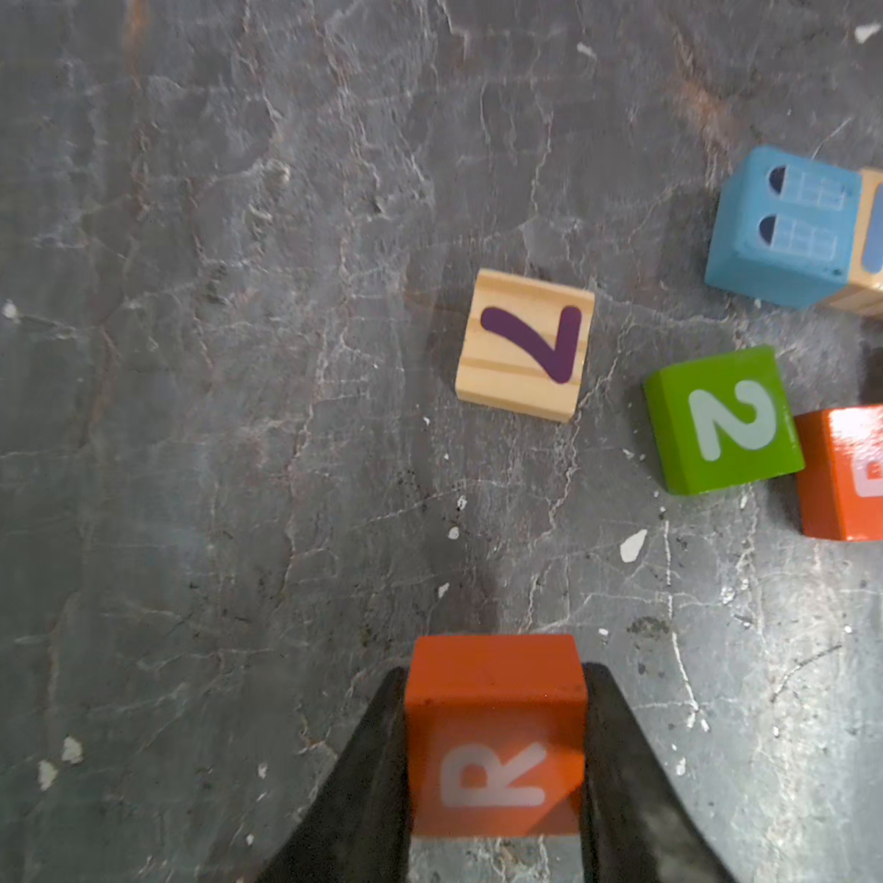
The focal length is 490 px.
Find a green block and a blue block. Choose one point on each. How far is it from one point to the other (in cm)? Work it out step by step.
Green block: at (717, 406), depth ≈ 11.8 cm
Blue block: at (786, 218), depth ≈ 12.1 cm
Difference in the image plane ≈ 4.7 cm
Depth difference = 12.1 − 11.8 = 0.3 cm
Distance = √(difference in the image plane² + depth difference²) = √(4.7² + 0.3²) = 4.7 cm
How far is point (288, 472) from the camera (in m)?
0.128
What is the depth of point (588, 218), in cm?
14.0
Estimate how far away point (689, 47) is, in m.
0.147
